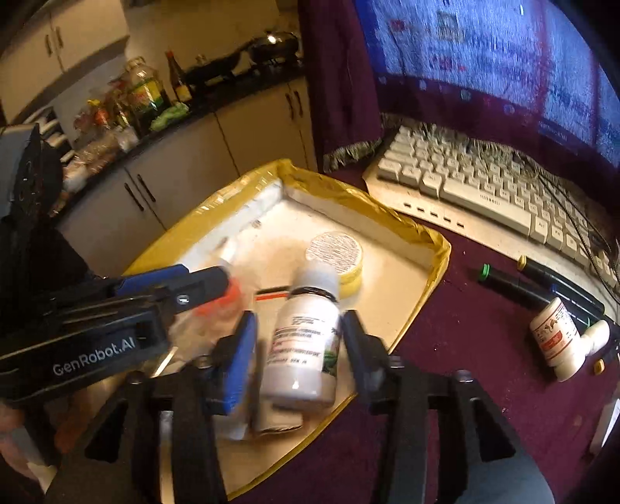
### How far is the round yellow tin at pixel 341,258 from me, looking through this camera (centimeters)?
15.8 centimeters

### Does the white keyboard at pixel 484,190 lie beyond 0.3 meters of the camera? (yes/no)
no

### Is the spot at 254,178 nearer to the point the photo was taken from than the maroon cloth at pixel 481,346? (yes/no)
no

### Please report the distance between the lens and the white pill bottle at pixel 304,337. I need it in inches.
3.9 inches

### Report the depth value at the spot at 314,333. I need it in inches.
4.0 inches

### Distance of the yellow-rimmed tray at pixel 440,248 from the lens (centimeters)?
14.5 centimeters

